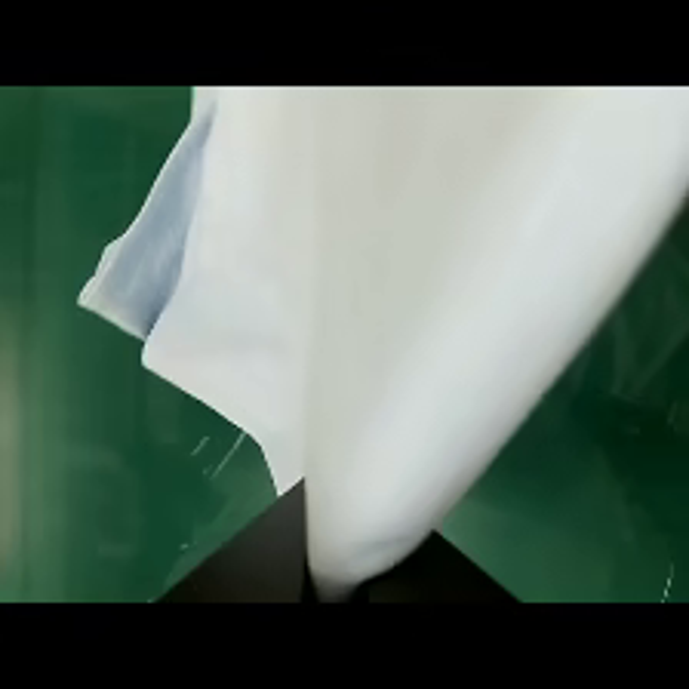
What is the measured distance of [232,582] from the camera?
11.1cm

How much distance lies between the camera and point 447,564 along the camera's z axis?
116 millimetres

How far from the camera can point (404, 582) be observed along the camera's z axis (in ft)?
0.367
